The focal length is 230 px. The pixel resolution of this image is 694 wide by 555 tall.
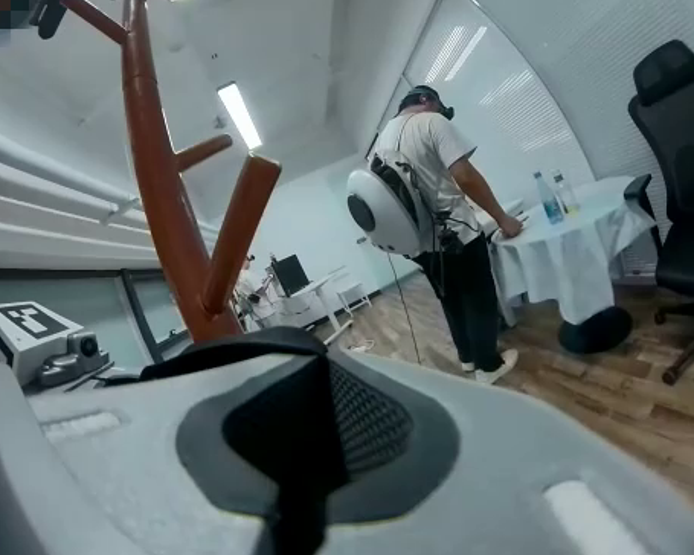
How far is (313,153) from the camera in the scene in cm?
386.7

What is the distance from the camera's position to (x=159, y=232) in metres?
0.122

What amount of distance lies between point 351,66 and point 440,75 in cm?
166.5

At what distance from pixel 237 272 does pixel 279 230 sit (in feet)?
13.251

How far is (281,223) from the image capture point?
390.5 cm

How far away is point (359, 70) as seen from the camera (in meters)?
2.372

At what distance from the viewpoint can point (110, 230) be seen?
144.1 cm

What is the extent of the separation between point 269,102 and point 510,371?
398.4 centimetres

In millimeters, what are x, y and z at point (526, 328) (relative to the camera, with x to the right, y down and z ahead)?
(1249, 392, 1434)

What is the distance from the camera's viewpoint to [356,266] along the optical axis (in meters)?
4.115

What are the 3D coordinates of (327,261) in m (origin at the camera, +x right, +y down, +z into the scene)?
(-0.345, -0.278, 4.047)

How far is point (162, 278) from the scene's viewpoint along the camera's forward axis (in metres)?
2.534

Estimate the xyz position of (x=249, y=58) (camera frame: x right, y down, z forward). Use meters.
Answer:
(-1.072, -2.458, 1.752)

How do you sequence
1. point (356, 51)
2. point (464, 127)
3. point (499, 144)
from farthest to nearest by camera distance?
point (356, 51)
point (464, 127)
point (499, 144)

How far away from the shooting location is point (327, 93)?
304.3cm

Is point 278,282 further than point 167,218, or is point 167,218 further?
point 278,282

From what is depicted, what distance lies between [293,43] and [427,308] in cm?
355.7

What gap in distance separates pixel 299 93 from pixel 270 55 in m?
0.946

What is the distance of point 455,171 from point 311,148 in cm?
376.4

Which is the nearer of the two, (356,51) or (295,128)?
(356,51)

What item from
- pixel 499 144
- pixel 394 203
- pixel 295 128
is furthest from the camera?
pixel 295 128

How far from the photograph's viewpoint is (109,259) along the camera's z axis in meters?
1.455

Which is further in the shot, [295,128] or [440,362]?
[295,128]
